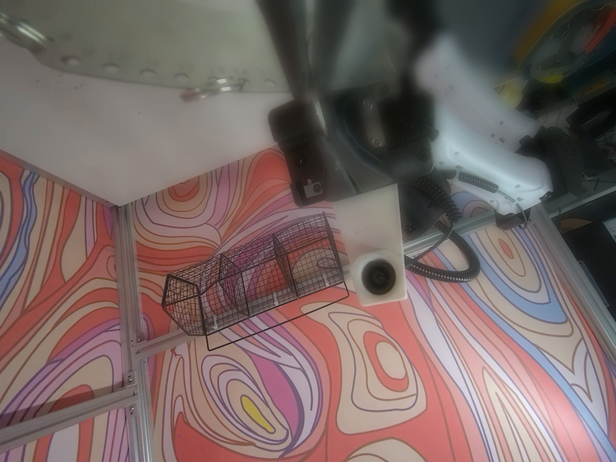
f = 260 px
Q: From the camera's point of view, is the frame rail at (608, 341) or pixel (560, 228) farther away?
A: In this photo, of pixel (560, 228) and the frame rail at (608, 341), the more distant one is pixel (560, 228).
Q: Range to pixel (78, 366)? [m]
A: From the viewpoint of this photo, pixel (78, 366) is 0.543m away.
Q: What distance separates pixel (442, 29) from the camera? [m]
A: In camera coordinates, pixel (442, 29) has a depth of 0.377m.
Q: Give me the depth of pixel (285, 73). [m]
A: The z-distance from the camera to pixel (285, 73) is 0.080m.
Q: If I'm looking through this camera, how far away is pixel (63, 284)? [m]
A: From the lens, pixel (63, 284) is about 0.563m away.
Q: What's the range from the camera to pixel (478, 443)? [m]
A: The camera's distance to pixel (478, 443) comes out to 0.522m.
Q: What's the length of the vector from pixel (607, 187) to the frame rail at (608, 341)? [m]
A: The segment joining pixel (607, 187) and the frame rail at (608, 341) has a length of 0.372m.
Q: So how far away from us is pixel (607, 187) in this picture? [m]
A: In this image, the depth of pixel (607, 187) is roughly 0.643m.
